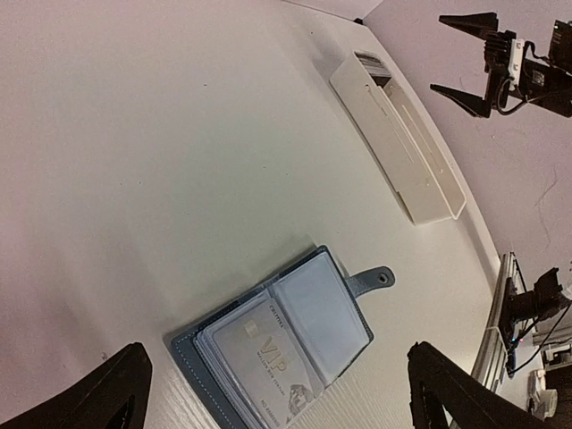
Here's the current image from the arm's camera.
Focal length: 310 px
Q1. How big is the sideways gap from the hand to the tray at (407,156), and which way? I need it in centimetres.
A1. right 16.8

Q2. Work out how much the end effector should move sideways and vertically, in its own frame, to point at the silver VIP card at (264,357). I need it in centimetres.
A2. left 0.9, down 8.3

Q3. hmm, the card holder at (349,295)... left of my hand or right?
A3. right

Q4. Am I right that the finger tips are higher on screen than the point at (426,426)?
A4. yes

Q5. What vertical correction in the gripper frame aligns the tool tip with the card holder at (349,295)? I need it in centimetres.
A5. down 8.5

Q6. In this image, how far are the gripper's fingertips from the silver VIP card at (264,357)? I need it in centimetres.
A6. 10.6

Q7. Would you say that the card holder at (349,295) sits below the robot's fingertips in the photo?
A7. no

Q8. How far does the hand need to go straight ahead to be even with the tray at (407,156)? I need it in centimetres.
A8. 30.3

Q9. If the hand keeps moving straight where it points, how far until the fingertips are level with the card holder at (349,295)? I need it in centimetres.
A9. 13.3

